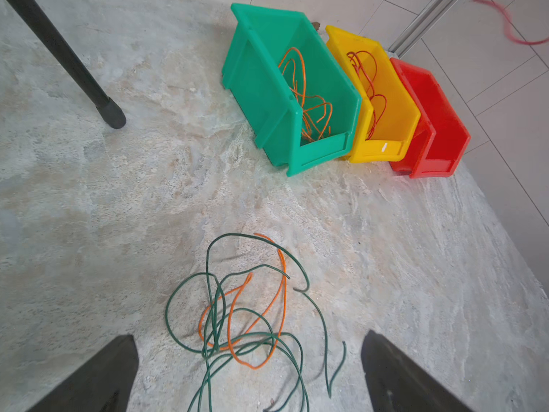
Is the yellow bin near (387, 146) nearer the camera than the red bin near (447, 147), or is it the reverse?
=> the yellow bin
What is the distance between the camera and the green bin near (271, 31)?
=> 31.1 cm
For a 7 cm opening, is the green bin near (271, 31) narrow enough?
=> no
